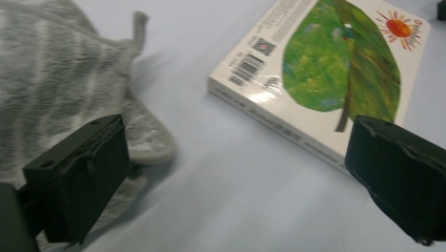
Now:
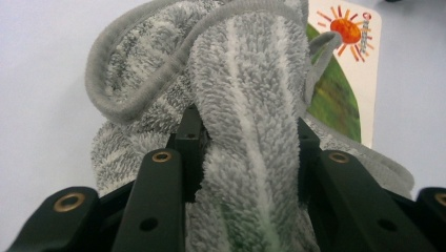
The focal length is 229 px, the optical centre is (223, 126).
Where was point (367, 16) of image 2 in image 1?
[418, 22]
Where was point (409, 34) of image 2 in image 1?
out of view
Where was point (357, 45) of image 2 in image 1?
[406, 39]
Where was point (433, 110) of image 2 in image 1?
out of view
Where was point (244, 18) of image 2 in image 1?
out of view
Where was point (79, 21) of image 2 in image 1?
out of view
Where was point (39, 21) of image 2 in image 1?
out of view
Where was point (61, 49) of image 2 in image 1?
out of view
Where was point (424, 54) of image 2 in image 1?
out of view
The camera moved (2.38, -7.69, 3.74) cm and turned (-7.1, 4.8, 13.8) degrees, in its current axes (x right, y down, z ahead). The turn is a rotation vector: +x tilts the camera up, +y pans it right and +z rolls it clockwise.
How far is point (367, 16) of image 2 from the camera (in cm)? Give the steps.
Same point in image 1: (418, 22)
Lens distortion: small
With the camera's turn undone = (418, 22) rotated by (7.1, -4.8, -13.8) degrees = (367, -50)
Disparity in y = -50 - 16 = -66 px
Pixels from centre = -50 - 126 = -176 px
Depth = (focal length * move down - pixels from centre * move ahead) / disparity = (229 * (-7.69) - (-176) * 3.74) / (-66) = (-1761.01 - (-658.24)) / (-66) = -1102.77 / (-66) = 16.7 cm
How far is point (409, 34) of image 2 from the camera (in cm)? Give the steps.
Same point in image 1: out of view, so can't triangulate
Depth by eye ≈ 18.2 cm
